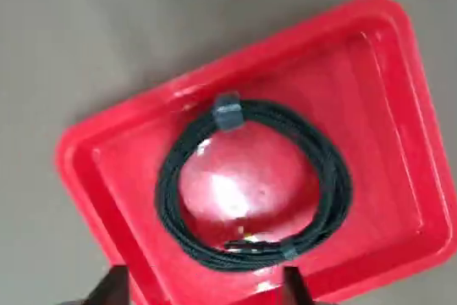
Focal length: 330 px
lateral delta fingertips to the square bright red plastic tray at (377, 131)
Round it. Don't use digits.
Right: fifteen centimetres.

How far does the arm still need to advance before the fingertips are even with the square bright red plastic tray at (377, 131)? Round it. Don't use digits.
Eighteen centimetres.

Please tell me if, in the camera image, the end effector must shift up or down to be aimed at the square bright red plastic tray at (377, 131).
Up.

